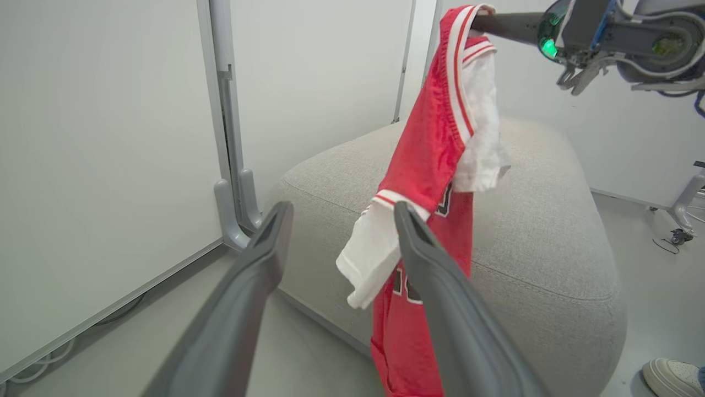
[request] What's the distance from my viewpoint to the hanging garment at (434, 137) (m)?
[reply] 0.216 m
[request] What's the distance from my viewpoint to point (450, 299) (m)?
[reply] 0.062 m
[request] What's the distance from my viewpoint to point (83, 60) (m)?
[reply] 0.375 m
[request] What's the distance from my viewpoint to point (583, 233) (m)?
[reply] 0.351 m
